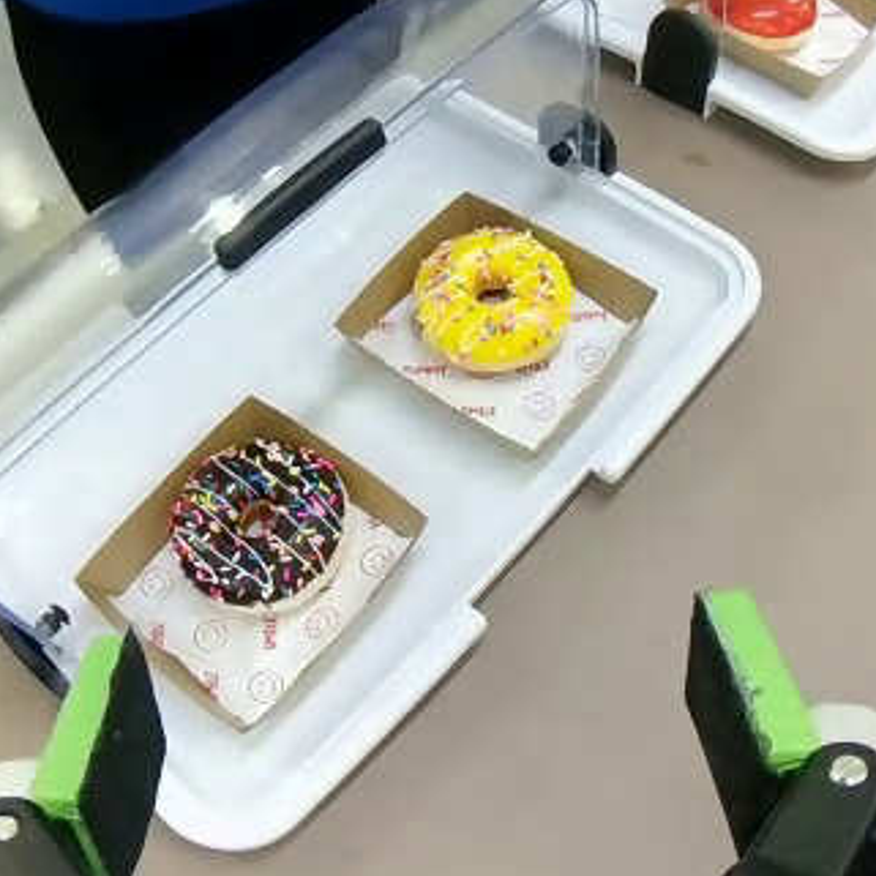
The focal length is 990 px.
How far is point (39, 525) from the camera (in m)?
0.55
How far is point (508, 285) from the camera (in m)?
0.58
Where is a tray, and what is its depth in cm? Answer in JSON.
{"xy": [23, 525], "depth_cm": 54.9}
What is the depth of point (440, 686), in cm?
47.9
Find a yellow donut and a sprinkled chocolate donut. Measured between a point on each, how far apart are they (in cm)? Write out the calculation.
Yellow donut: pixel (489, 293), depth ≈ 59.3 cm
Sprinkled chocolate donut: pixel (260, 508), depth ≈ 50.1 cm
Offset across the image ≈ 17.1 cm
Depth offset = 59.3 − 50.1 = 9.2 cm
Distance = √(offset across the image² + depth offset²) = √(17.1² + 9.2²) = 19.4 cm
